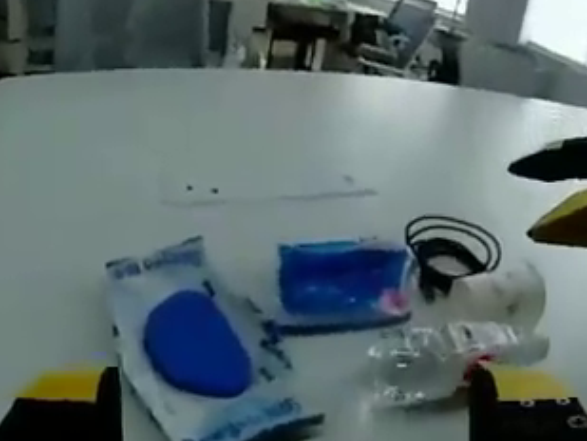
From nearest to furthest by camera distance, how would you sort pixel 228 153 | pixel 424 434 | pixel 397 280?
pixel 424 434, pixel 397 280, pixel 228 153

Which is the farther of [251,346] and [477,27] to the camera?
[477,27]

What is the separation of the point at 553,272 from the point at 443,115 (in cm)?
47.5

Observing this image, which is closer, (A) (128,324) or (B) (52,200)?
(A) (128,324)

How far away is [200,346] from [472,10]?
10.541ft

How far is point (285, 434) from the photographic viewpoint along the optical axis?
0.274m

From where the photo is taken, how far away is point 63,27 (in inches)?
37.02

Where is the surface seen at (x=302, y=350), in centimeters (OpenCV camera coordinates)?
(0.7, 11.2, 33.6)

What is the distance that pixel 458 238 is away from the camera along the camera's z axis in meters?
0.471

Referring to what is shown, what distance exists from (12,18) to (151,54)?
2701 mm

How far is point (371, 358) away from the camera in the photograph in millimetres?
323

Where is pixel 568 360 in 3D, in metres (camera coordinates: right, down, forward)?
(0.275, 0.151, 0.323)

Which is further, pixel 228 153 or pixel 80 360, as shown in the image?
pixel 228 153

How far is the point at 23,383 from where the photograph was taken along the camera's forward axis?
10.52 inches

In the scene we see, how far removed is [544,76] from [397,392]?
2.441 meters

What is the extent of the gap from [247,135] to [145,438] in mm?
486

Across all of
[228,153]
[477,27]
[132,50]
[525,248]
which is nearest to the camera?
[525,248]

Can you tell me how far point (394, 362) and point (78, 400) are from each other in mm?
261

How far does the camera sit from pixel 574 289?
1.319ft

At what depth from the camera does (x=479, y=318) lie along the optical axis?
347 millimetres

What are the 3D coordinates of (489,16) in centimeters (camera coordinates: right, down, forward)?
(145.1, -149.4, 245.8)

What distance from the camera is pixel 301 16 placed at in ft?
9.036

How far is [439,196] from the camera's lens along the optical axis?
1.774 ft
